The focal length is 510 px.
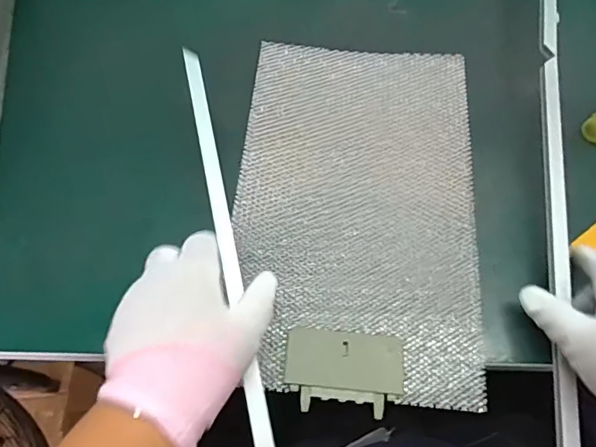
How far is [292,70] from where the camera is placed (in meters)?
0.499

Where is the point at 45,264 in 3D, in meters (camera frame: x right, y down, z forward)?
(-0.228, 0.037, 0.458)

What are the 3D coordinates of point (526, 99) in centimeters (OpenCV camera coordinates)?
(23.4, -12.7, 52.1)

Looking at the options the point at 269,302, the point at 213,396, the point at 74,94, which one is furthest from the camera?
the point at 74,94

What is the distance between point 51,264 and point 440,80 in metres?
0.404

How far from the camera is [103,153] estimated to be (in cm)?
50.7

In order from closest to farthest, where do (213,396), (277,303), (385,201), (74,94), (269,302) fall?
(213,396)
(269,302)
(277,303)
(385,201)
(74,94)

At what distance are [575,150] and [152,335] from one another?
0.412 meters

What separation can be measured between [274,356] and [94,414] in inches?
5.18

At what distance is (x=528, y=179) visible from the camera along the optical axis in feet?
1.541

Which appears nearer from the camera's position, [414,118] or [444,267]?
[444,267]

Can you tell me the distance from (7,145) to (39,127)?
3.5cm

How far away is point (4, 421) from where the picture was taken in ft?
2.287

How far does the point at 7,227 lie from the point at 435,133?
0.392 meters

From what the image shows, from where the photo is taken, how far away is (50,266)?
460 mm

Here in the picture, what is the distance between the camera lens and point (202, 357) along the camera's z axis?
294mm

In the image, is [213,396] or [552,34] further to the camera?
[552,34]

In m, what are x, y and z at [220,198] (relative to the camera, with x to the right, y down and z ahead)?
(-0.059, -0.019, 0.383)

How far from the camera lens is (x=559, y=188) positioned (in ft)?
1.326

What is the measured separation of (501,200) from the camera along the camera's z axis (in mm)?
461

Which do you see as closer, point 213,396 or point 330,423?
point 213,396

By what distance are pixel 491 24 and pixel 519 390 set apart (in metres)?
0.373

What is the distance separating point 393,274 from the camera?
0.405 meters
